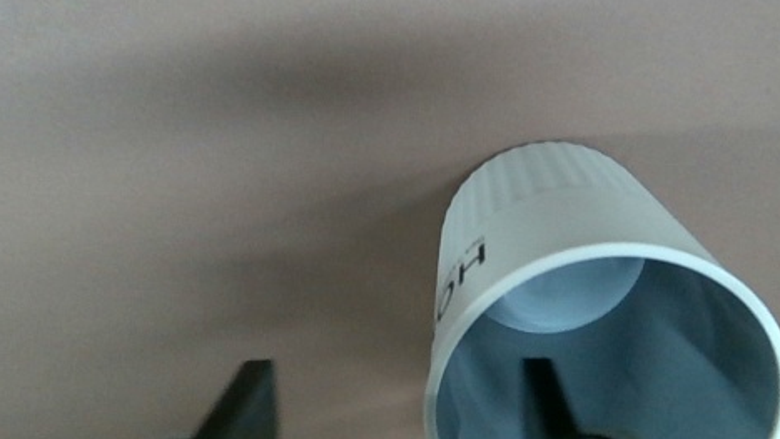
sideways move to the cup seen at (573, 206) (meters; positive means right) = 0.044
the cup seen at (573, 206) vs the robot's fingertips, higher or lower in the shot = higher
